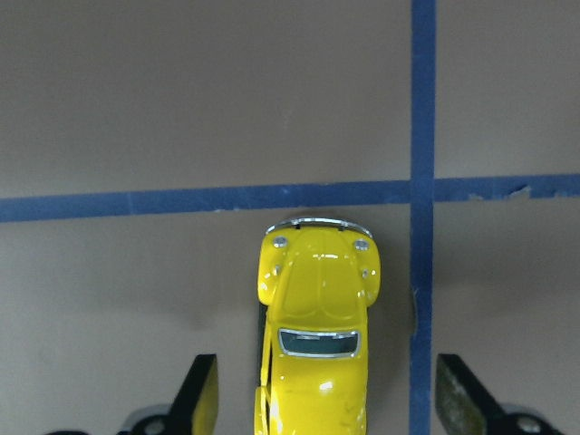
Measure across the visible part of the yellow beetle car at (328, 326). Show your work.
Real size ~ 3.7 cm
Opposite edges: (264, 325), (366, 328)
Size in the image = sqrt((366 - 264)**2 + (328 - 325)**2) = 102 px
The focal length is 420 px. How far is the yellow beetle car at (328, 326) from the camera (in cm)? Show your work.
Depth = focal length * real size / size in the image = 420 * 3.7 / 102 = 15.2 cm
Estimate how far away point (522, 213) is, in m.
0.181
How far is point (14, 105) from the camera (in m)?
0.166
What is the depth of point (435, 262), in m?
0.183
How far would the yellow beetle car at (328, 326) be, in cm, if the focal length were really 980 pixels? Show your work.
Depth = focal length * real size / size in the image = 980 * 3.7 / 102 = 35.5 cm
